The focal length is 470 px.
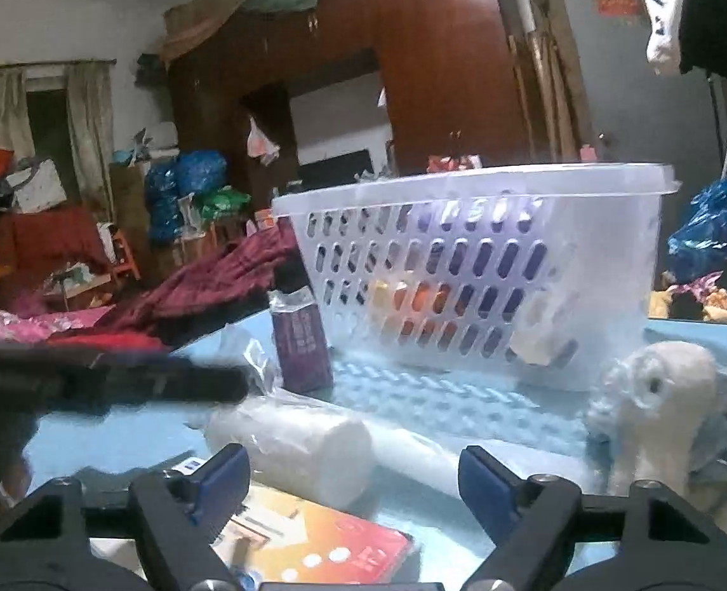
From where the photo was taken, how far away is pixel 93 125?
10.725 feet

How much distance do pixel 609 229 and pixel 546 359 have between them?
0.081 meters

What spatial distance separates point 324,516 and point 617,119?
8.847ft

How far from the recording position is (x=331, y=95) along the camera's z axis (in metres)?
3.270

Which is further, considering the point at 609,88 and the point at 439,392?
the point at 609,88

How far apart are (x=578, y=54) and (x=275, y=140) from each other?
2.182m

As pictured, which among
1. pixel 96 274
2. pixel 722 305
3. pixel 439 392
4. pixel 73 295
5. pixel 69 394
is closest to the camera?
pixel 69 394

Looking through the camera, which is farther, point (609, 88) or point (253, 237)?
point (609, 88)

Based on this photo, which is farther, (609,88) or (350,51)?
(350,51)

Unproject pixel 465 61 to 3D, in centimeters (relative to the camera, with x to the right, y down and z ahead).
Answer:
(53.7, -125.3, 228.2)

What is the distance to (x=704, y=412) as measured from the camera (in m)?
0.116

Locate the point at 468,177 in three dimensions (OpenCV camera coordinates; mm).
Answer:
(54, -62, 239)

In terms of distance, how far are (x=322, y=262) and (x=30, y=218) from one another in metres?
2.976

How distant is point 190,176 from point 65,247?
97.9cm

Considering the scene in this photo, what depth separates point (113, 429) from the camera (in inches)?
11.93

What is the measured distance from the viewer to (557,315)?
0.246 metres

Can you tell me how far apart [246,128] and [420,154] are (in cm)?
135.8

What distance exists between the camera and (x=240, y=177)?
3291mm

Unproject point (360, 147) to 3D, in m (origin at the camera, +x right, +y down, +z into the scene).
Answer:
(-0.016, -1.045, 3.254)

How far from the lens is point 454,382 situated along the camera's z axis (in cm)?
29.7

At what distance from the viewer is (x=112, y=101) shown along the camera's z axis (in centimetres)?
338.9

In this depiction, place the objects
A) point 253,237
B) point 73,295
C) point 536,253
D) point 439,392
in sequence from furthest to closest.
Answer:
point 73,295
point 253,237
point 439,392
point 536,253

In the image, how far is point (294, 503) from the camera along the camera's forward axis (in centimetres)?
16.3
